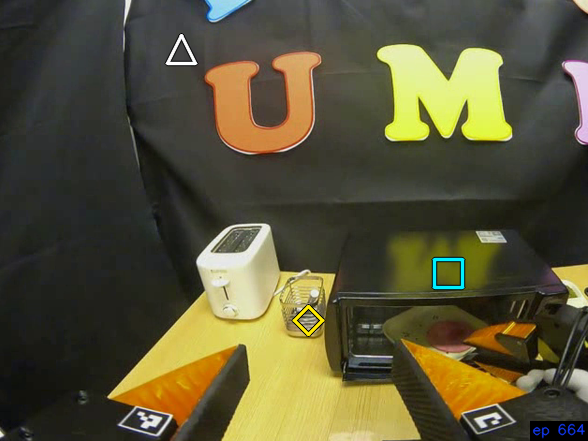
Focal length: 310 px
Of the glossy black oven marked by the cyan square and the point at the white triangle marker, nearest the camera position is the glossy black oven marked by the cyan square.
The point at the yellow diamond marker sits 503 millimetres from the camera.
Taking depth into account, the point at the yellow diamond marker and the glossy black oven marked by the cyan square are 267 millimetres apart.
